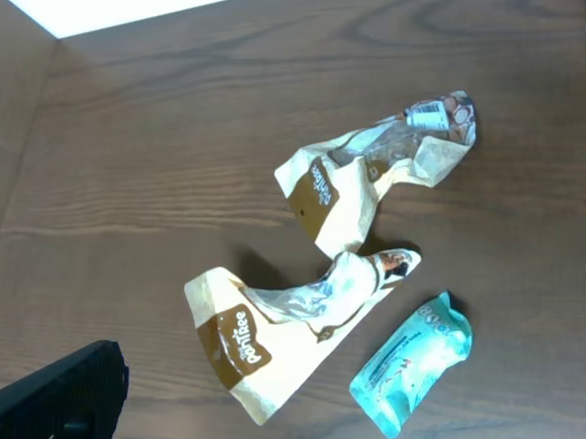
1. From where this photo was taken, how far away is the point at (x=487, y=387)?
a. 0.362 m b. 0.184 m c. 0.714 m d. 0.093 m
a
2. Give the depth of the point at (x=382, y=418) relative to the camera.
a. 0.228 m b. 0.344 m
b
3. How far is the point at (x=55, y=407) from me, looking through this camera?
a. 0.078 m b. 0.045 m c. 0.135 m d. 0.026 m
a
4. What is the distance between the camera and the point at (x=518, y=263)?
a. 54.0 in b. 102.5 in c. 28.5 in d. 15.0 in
d
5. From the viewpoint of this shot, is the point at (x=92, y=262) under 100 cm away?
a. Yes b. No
a
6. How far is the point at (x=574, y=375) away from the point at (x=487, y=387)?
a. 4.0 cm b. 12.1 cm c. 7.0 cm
c
